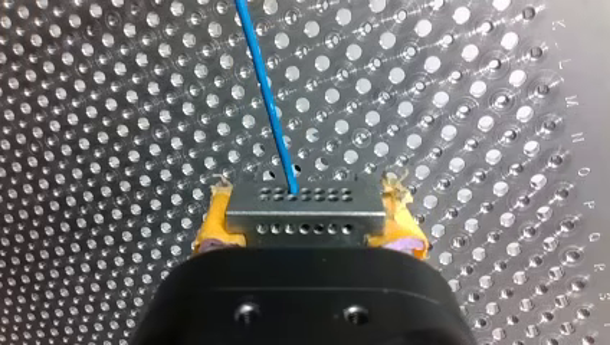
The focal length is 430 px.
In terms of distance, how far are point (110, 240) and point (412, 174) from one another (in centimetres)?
26.0

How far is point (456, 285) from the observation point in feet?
0.935

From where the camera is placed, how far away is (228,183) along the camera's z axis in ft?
0.982

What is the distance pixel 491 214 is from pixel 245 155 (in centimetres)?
16.3

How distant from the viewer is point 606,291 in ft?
0.848

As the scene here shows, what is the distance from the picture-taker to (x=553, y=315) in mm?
274

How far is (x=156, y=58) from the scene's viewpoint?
29.3 centimetres

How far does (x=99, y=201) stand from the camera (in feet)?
1.165

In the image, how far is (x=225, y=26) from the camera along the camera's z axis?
0.271 m

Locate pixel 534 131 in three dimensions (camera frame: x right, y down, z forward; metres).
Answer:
(0.128, -0.025, 0.240)

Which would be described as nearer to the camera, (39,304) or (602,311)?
(602,311)

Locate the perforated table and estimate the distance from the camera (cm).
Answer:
(466, 108), 24.6 cm

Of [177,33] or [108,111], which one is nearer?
[177,33]

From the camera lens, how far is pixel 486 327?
290 mm

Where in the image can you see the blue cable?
(269,101)

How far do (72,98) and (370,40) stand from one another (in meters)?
0.226

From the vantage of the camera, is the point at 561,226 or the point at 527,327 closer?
the point at 561,226

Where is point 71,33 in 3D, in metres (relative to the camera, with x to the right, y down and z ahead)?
(-0.164, -0.102, 0.306)

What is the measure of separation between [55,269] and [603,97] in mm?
442
